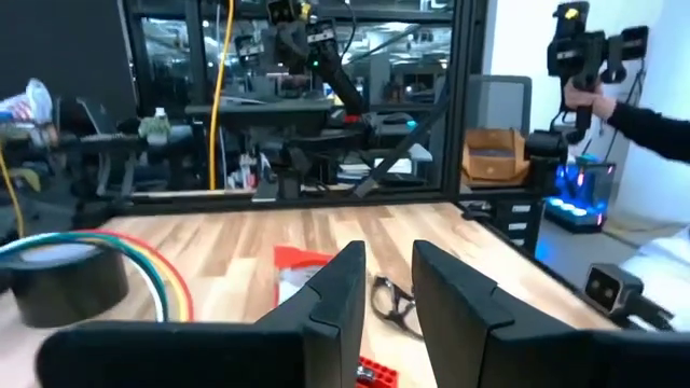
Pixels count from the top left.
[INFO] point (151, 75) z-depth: 3.54 m
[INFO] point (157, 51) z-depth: 3.54 m
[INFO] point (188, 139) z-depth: 2.15 m
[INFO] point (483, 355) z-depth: 0.06 m
